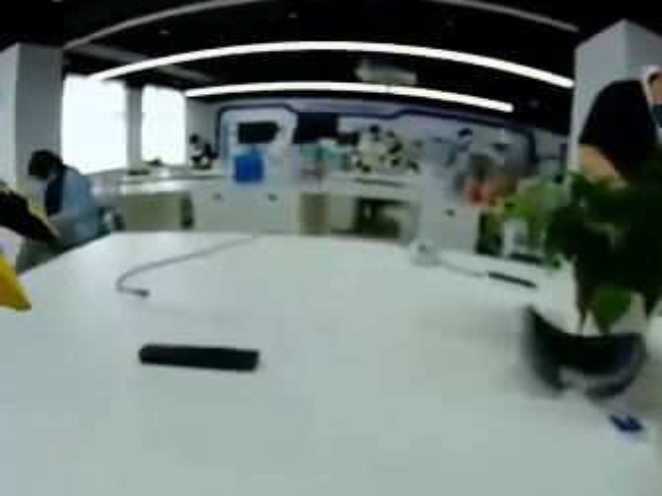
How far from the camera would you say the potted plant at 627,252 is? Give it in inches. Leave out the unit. 16.5
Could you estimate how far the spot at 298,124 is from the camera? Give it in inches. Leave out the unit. 221.8
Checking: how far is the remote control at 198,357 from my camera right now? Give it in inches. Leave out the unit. 18.0
